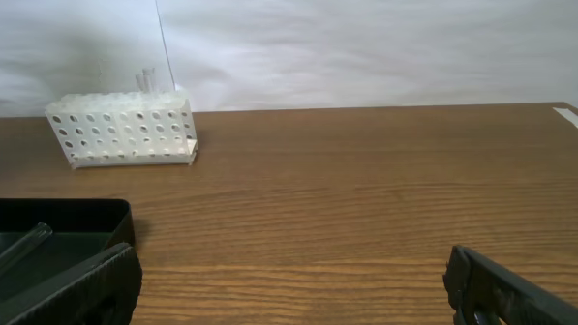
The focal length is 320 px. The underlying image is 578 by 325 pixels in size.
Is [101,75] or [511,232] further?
[101,75]

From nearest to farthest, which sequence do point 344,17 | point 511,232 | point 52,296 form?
point 52,296
point 511,232
point 344,17

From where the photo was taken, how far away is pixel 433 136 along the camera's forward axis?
1.680ft

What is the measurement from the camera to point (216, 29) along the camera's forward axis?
552 millimetres

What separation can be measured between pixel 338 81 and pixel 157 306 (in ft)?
1.563

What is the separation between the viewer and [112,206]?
0.326 m

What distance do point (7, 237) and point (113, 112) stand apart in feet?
0.605

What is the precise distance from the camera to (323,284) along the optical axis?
0.282 m

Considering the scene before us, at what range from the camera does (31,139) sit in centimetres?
54.7

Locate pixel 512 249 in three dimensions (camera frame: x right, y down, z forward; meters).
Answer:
(0.225, 0.087, 0.310)

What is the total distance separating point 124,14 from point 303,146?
0.378 metres

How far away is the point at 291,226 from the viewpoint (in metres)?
0.348

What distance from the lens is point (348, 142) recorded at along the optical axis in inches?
19.89

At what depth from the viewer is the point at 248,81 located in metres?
0.597

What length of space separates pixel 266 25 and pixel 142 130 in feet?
0.898

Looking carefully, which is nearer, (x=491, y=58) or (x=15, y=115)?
(x=491, y=58)

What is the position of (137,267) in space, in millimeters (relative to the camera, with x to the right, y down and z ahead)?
(-45, 31, 93)

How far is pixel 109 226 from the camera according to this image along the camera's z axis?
339mm

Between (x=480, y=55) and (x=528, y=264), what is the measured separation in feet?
1.373

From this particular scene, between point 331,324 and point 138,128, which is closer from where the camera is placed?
point 331,324

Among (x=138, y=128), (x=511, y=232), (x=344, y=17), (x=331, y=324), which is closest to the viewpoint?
(x=331, y=324)

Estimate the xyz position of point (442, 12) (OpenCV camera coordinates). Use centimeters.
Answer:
(26.0, -25.4, 52.9)

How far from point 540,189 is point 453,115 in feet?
0.743
